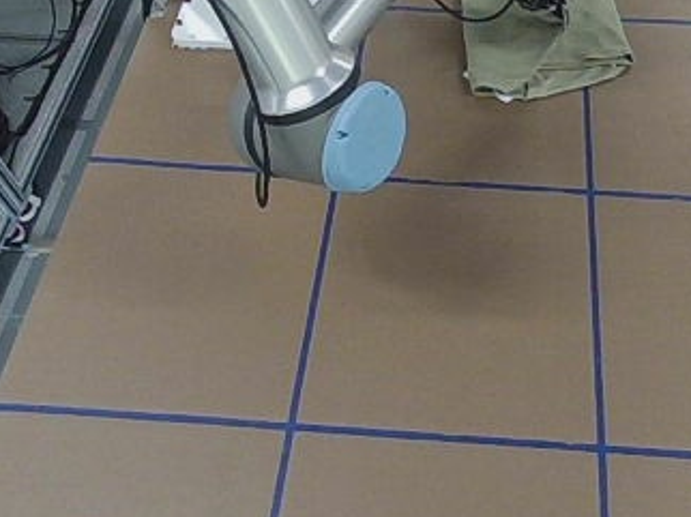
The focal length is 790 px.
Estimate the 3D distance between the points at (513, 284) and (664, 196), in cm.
28.7
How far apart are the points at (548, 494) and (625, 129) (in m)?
0.610
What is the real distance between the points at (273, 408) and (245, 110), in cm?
40.4
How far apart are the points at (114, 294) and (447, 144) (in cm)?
54.9
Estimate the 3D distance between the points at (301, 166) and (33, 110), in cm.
180.7
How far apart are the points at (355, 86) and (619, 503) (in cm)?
59.4
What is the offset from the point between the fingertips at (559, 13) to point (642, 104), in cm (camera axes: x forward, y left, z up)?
4.1, -14.8, -14.3
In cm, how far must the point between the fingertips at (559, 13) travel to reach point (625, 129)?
22.0
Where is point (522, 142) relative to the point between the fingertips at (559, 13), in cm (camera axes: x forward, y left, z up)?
-0.9, 6.1, -21.3
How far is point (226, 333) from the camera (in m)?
1.094
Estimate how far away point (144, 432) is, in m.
1.014
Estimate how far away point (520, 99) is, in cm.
134.5
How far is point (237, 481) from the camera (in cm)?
98.0
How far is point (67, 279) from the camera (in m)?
1.141
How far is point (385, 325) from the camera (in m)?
1.103
